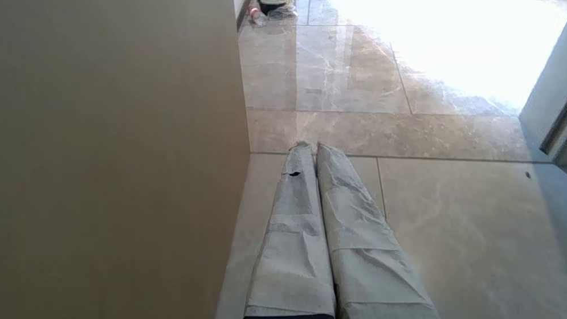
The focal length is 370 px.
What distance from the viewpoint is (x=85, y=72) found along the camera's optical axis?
1.040 ft

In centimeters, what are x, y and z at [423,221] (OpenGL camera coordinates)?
(36.8, -16.5, -97.7)

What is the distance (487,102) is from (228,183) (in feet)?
3.520

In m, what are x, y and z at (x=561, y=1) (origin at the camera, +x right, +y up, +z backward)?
(1.622, 0.922, -2.200)

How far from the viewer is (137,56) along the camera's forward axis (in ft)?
1.354

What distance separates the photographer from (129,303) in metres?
0.400

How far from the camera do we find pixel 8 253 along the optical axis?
0.776ft

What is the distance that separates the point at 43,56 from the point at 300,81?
1.327 metres

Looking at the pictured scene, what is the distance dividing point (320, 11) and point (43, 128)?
6.809ft

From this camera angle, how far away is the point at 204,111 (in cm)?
68.0

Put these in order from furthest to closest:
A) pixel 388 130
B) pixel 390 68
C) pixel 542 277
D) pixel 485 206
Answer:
1. pixel 390 68
2. pixel 388 130
3. pixel 485 206
4. pixel 542 277

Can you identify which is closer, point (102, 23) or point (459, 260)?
point (102, 23)

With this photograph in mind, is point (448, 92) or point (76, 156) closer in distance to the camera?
point (76, 156)

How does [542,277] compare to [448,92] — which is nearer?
[542,277]

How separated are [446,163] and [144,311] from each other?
0.990 m

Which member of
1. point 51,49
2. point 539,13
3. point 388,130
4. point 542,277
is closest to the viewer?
point 51,49

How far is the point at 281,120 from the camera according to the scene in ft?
4.405

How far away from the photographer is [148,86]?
0.441 meters

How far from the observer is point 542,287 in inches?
32.58

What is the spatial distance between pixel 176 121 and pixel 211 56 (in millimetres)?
230

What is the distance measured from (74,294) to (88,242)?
0.044 m

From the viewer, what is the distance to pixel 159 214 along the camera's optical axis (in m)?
0.483

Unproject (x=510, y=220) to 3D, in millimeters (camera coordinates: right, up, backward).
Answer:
(599, -160, -975)
